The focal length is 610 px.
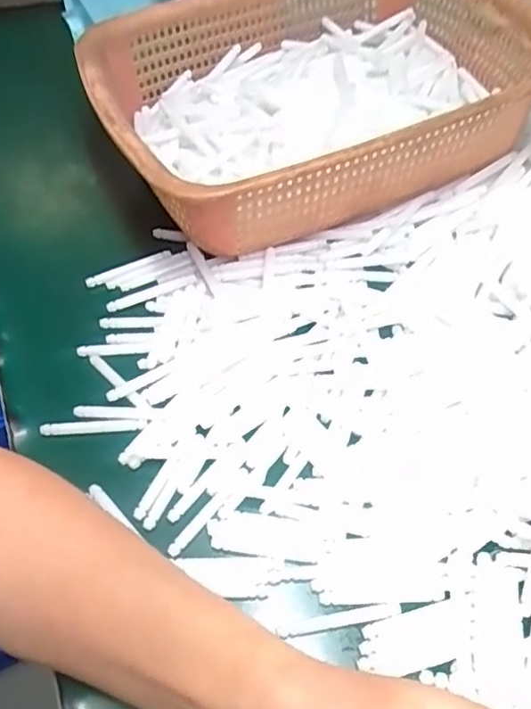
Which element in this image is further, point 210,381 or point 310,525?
point 210,381

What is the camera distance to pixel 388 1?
0.511 meters

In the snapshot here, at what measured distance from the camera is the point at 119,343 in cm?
37.1

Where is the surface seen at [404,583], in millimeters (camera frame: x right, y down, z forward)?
(67, 110, 283)

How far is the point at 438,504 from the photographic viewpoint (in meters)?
0.302

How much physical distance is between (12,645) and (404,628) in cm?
17.5

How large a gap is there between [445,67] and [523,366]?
0.816 ft

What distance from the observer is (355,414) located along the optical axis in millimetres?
337

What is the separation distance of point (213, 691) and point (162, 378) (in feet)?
0.614

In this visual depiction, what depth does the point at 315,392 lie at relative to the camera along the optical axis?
1.133 ft

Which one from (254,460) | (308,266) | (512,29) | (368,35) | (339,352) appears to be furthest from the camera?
(368,35)

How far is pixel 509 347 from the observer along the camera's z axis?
356mm

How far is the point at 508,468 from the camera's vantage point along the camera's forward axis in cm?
31.0

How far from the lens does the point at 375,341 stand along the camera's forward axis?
36.6cm

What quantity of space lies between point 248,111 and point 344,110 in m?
0.066

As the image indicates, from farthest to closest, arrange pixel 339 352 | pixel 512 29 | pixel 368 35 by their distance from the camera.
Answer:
pixel 368 35
pixel 512 29
pixel 339 352

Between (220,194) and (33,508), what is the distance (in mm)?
186

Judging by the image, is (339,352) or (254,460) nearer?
(254,460)

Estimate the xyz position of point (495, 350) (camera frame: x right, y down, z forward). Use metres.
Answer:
(0.132, -0.002, 0.354)

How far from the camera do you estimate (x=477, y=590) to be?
0.918ft

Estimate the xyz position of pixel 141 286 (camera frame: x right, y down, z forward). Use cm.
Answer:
(-8.0, -4.3, 39.6)

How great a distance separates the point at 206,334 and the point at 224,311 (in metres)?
0.020

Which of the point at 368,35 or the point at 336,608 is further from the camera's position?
the point at 368,35
